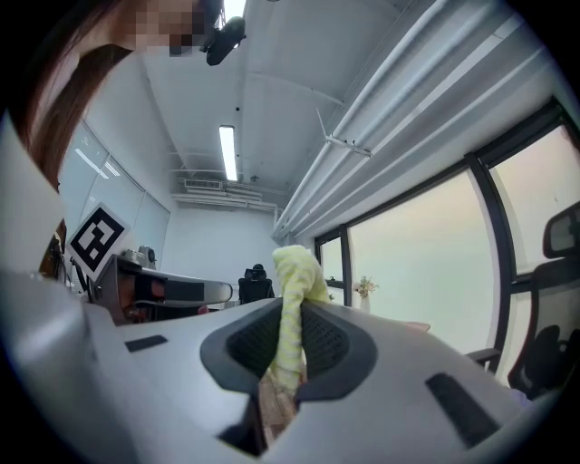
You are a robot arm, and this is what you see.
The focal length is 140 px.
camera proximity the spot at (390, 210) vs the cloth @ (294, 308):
The cloth @ (294, 308).
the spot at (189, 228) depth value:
3.13 m.
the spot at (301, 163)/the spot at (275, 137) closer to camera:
The spot at (275, 137).
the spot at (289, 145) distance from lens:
2.36 m.
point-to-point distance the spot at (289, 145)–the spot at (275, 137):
0.31 m.
